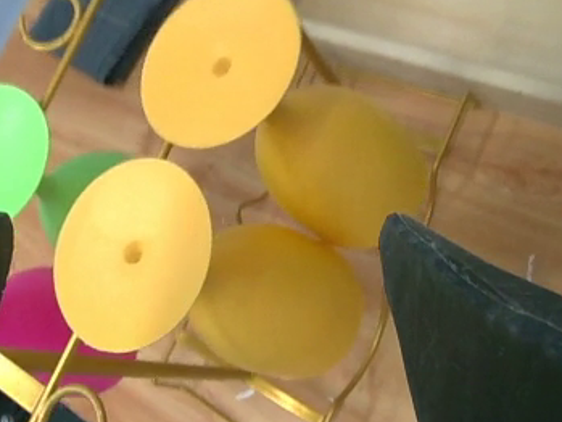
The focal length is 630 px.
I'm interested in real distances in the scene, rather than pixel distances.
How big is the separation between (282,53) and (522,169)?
13.74 inches

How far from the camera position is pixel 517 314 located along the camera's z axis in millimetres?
92

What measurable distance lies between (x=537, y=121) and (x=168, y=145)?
37.6 cm

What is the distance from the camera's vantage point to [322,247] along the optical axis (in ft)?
1.147

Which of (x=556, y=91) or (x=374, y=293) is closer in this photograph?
(x=556, y=91)

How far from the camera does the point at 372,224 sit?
13.35 inches

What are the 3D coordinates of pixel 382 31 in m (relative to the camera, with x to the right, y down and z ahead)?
(0.097, -0.173, 0.600)

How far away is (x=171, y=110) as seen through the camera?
25.2 cm

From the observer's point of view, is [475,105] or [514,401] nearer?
[514,401]

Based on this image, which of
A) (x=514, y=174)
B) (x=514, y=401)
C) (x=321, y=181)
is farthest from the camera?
(x=514, y=174)

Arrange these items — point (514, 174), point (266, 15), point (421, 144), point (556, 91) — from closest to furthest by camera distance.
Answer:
point (266, 15)
point (556, 91)
point (514, 174)
point (421, 144)

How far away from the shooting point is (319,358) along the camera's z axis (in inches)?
13.55

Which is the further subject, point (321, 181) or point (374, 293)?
point (374, 293)

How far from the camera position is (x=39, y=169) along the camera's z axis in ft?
0.877

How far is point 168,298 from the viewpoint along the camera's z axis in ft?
0.747

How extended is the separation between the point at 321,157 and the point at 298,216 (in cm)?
4.9

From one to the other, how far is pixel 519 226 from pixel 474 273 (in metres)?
0.433

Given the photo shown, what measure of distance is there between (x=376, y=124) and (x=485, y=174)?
0.825ft

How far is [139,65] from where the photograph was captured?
72.0 centimetres

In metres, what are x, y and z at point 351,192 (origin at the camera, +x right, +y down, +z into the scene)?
(0.035, -0.010, 0.317)

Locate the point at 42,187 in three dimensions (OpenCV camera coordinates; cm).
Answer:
(-12.8, -1.2, 32.6)

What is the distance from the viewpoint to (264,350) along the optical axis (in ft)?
1.011

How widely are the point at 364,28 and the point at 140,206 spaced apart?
42.8cm
